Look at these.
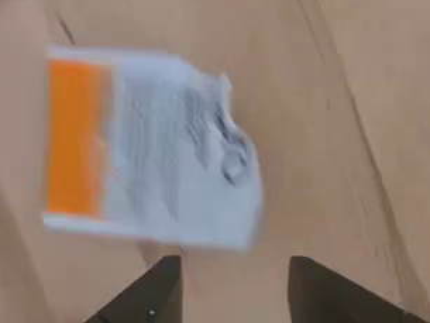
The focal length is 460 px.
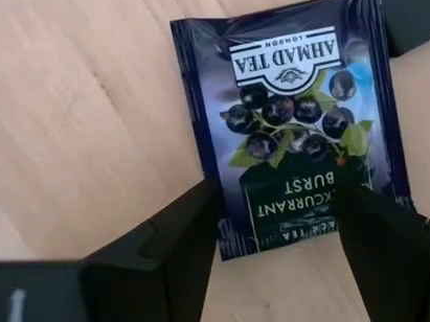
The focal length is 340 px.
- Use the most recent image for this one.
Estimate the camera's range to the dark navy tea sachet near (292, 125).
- ~4.1 inches
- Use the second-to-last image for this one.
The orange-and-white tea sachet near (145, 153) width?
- ~3.0 inches
